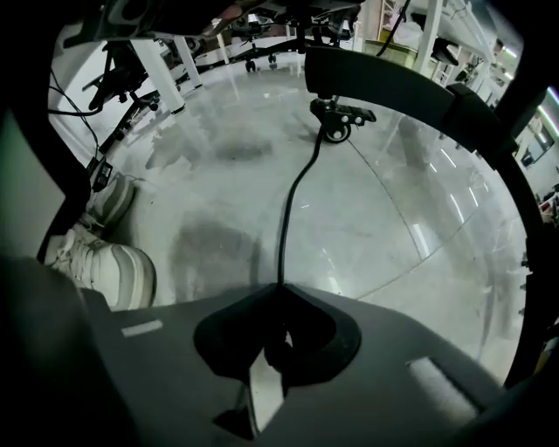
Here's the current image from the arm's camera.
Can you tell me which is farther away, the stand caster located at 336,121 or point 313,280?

the stand caster located at 336,121

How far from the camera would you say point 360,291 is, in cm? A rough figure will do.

9 cm

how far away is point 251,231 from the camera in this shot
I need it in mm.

119 mm

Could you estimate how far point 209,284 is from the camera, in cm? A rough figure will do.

10 cm

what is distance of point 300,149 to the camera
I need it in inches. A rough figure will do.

6 in

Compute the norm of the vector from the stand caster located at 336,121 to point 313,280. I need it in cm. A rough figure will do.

17 cm

